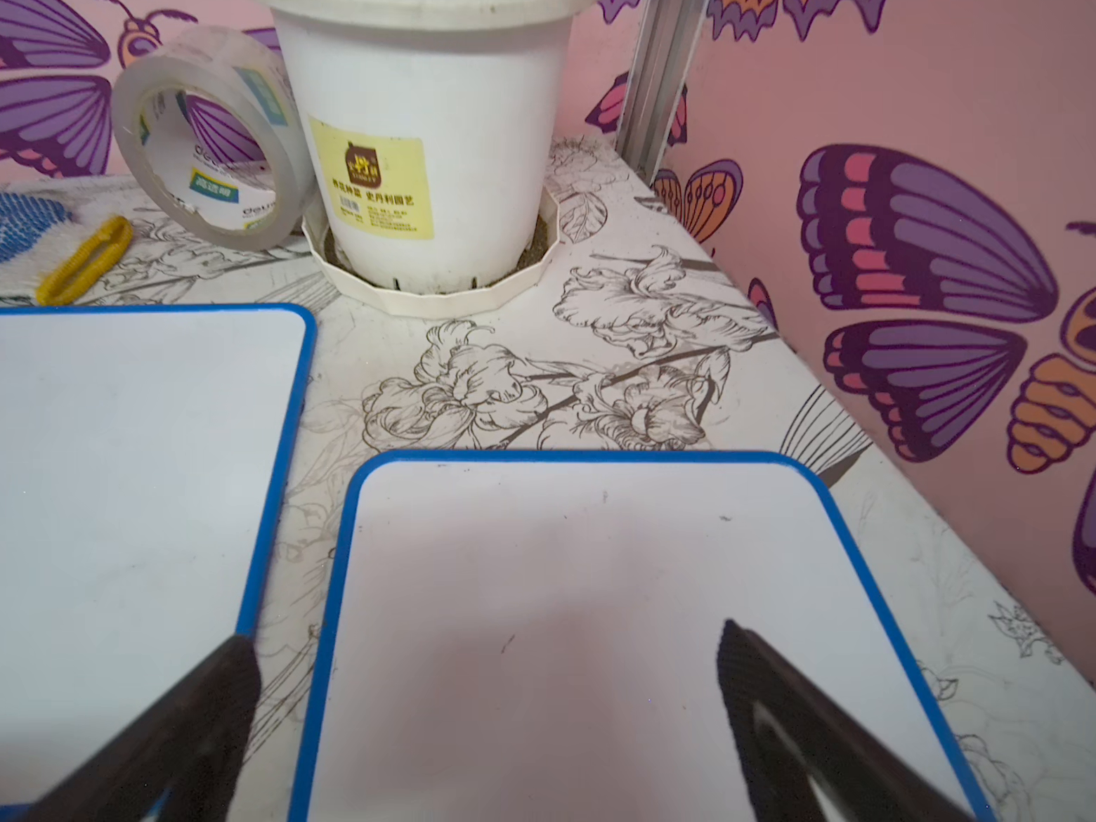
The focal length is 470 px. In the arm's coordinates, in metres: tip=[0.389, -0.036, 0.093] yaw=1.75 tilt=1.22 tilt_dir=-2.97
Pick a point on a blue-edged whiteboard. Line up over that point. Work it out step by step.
Blue-edged whiteboard: pixel (58, 454)
Going straight down, the gripper lands at: (487, 741)
Offset right in the picture ≈ -0.192 m
Offset up in the picture ≈ 0.095 m
Picture right, in the arm's axes = (cos(yaw), sin(yaw)) = (cos(1.75), sin(1.75)) = (-0.178, 0.984)
Picture up, in the arm's axes = (-sin(yaw), cos(yaw)) = (-0.984, -0.178)
Move = offset right × picture right + offset up × picture up = -0.192 × (-0.178, 0.984) + 0.095 × (-0.984, -0.178) = (-0.059, -0.206) m
Goal = tip + move = (0.389, -0.036) + (-0.059, -0.206) = (0.330, -0.242) m
Length of the move = √((-0.059)² + (-0.206)²) = 0.214 m
Lined up before the move (within 0.02 m)? 0.214 ≥ 0.02, so no
